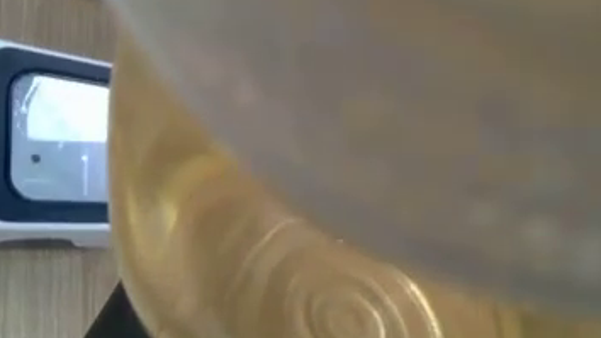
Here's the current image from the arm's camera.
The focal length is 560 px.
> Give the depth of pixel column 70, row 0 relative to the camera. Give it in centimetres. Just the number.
37.6
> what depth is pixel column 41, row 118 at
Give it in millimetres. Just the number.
280
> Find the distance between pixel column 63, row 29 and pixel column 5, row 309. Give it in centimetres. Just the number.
17.7
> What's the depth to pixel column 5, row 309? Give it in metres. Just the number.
0.307
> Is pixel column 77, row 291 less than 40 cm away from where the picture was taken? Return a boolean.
True
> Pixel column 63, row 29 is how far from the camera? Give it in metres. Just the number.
0.369
